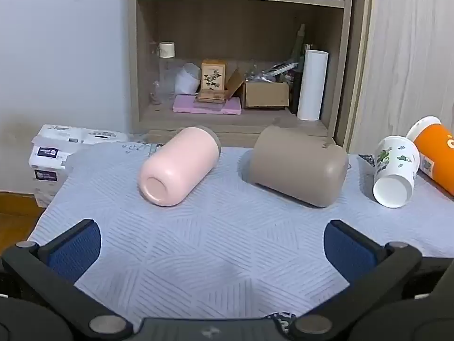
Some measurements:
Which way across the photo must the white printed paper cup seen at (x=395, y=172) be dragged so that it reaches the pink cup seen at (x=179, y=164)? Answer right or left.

left

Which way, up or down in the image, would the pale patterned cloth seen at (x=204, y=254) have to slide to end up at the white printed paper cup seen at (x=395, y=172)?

up

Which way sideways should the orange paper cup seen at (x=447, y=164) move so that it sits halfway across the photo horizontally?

left

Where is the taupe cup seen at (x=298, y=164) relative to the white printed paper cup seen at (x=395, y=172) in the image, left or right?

left

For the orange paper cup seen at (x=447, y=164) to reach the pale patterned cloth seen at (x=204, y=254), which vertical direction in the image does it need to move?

down

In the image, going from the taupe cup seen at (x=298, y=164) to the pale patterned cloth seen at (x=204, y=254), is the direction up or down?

down

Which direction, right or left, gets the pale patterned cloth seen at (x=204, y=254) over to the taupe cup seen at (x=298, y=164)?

right

